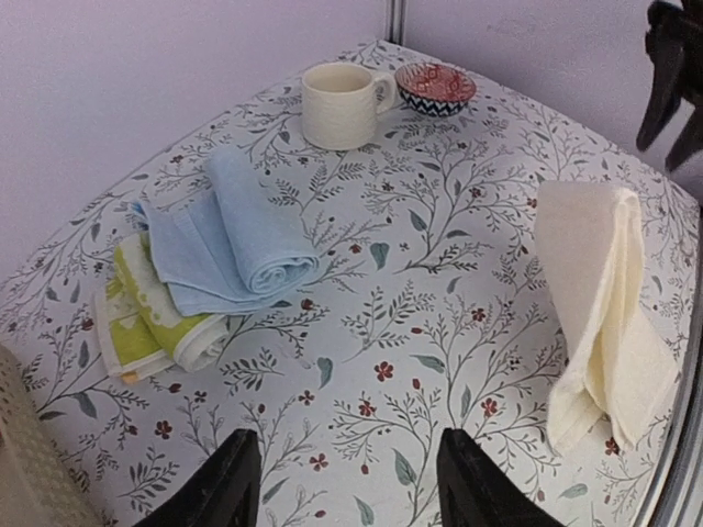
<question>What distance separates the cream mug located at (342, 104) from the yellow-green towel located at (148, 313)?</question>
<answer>30.4 cm</answer>
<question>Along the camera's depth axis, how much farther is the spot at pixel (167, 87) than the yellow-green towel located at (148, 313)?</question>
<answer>14.9 cm</answer>
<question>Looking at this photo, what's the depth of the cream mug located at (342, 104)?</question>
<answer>41.1 cm</answer>
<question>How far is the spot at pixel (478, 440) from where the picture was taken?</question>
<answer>26.7 cm</answer>
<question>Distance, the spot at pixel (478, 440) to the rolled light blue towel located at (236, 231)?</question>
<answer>27.7 cm</answer>
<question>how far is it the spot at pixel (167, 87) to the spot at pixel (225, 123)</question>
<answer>10.8 cm</answer>
